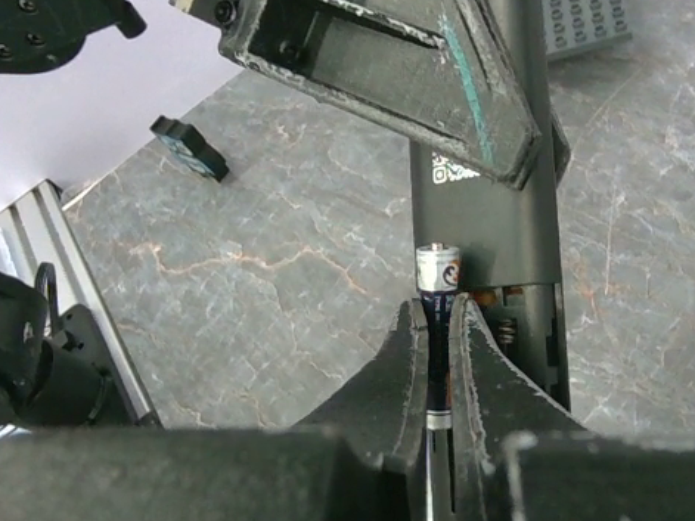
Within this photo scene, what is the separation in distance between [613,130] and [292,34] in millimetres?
388

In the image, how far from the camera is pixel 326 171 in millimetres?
592

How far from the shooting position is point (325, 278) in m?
0.53

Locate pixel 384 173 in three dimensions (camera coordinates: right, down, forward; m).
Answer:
(0.034, -0.077, 0.561)

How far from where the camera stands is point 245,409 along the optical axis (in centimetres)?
49.5

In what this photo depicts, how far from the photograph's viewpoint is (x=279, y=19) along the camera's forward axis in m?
0.17

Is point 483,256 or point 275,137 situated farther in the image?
point 275,137

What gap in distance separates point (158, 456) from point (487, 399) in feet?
0.19

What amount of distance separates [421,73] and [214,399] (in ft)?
1.33

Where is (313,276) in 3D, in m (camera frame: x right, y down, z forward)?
(-0.025, 0.013, 0.534)

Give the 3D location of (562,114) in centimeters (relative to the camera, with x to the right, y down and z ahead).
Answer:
(18.2, -12.3, 51.3)

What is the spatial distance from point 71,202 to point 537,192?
0.67m

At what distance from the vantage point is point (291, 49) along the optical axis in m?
0.17

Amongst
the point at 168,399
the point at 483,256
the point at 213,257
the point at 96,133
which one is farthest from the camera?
the point at 96,133

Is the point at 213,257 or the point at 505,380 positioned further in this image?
the point at 213,257

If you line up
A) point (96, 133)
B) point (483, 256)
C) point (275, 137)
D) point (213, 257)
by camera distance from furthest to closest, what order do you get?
point (96, 133)
point (275, 137)
point (213, 257)
point (483, 256)

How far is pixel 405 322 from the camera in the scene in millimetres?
126

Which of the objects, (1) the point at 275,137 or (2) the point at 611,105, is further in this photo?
(1) the point at 275,137

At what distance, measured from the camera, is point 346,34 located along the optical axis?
0.17m

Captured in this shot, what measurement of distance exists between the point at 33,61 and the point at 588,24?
1.320 ft

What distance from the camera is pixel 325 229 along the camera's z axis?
0.56 m

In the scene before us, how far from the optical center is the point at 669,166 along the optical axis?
1.468 feet

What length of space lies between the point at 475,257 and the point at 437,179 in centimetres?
2.3
